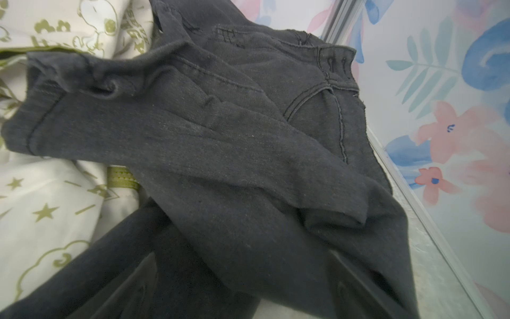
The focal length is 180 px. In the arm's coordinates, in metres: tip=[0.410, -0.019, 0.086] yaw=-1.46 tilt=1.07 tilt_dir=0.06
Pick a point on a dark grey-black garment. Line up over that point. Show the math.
Dark grey-black garment: pixel (220, 138)
Going straight down, the gripper lands at: (236, 266)
Error right in the picture ≈ -0.016 m
Error up in the picture ≈ 0.075 m
Picture right, in the arm's axes = (cos(yaw), sin(yaw)) = (cos(-1.46), sin(-1.46)) = (0.111, -0.994)
Picture up, in the arm's axes = (-sin(yaw), cos(yaw)) = (0.994, 0.111)
Move = error right × picture right + error up × picture up = -0.016 × (0.111, -0.994) + 0.075 × (0.994, 0.111) = (0.073, 0.024) m
New position = tip + move = (0.410, -0.019) + (0.073, 0.024) = (0.483, 0.005) m
Length of the move = √(0.073² + 0.024²) = 0.077 m
Lined up already (within 0.02 m)? 0.077 ≥ 0.02, so no
